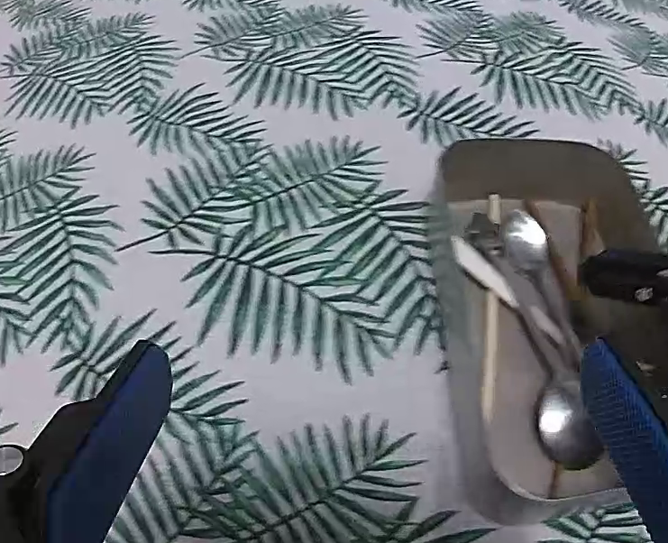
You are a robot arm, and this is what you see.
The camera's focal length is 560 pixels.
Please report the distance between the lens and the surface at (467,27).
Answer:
About 493 mm.
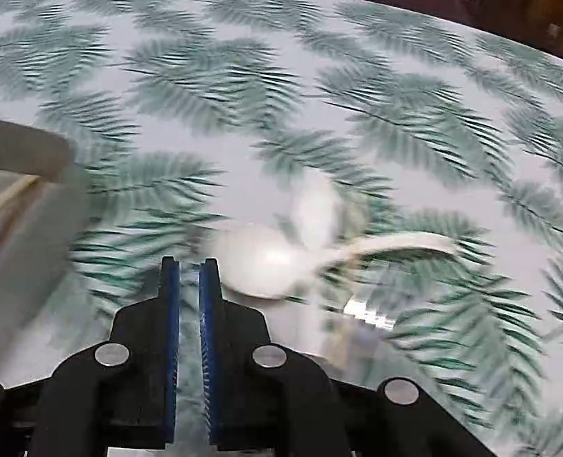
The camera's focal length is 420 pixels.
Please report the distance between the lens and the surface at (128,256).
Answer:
About 256 mm.
